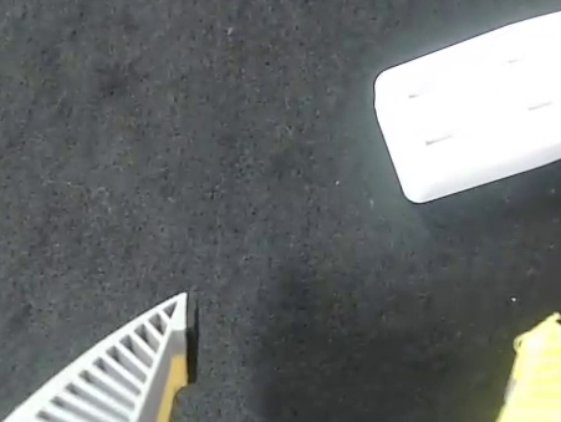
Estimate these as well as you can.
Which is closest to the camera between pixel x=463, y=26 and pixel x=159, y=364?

pixel x=159, y=364

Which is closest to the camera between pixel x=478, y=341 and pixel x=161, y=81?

pixel x=478, y=341

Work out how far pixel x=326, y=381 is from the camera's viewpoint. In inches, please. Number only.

5.5

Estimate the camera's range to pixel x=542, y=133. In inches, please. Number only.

5.0

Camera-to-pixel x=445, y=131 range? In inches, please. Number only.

5.1

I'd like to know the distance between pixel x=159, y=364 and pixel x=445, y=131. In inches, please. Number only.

3.1

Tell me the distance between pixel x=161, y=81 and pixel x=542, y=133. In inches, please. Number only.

3.9

